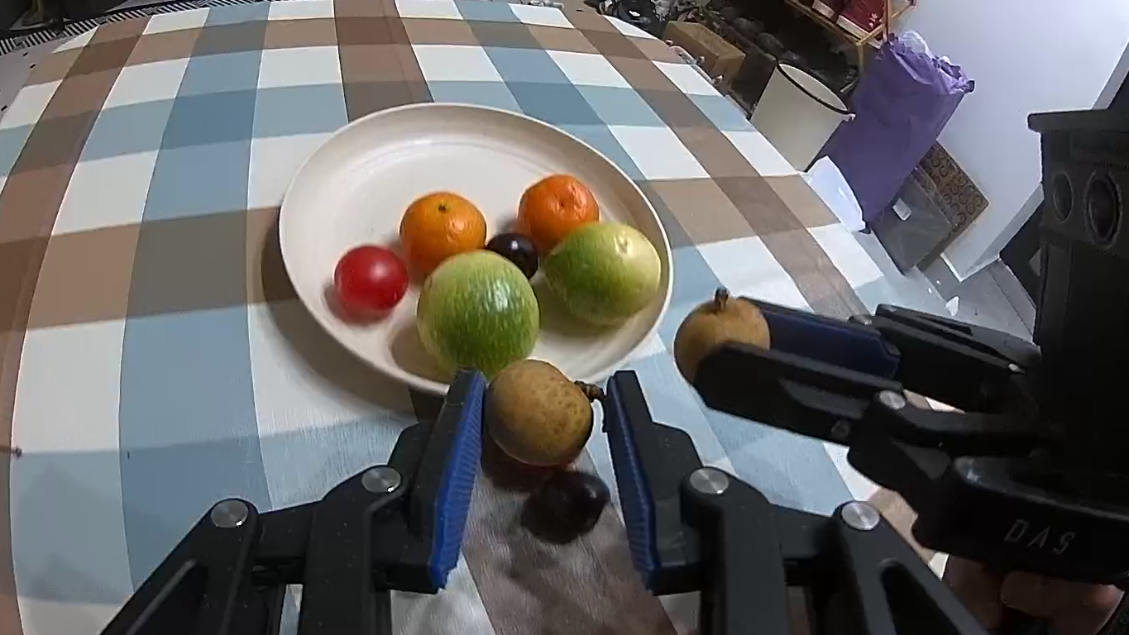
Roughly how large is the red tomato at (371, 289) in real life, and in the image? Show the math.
Physical size ~ 3.6 cm
Opposite edges: (371, 245), (371, 319)
Apparent size = 319 - 245 = 74 px
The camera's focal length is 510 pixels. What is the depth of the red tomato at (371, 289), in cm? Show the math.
Distance from the camera = focal length * physical size / apparent size = 510 * 3.6 / 74 = 24.8 cm
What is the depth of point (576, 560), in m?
0.197
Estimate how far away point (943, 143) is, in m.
1.340
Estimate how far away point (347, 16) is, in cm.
48.5
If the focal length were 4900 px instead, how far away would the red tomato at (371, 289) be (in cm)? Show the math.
Distance from the camera = focal length * physical size / apparent size = 4900 * 3.6 / 74 = 238.4 cm
